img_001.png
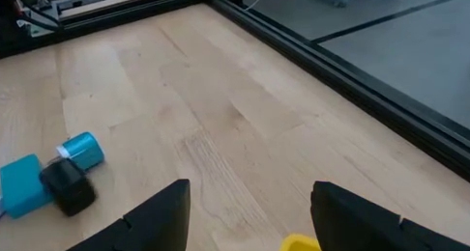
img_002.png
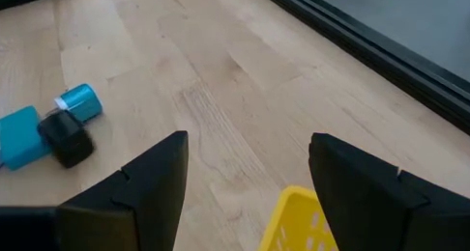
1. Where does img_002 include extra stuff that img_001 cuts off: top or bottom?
bottom
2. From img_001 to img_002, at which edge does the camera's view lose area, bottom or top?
top
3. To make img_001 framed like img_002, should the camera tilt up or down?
down
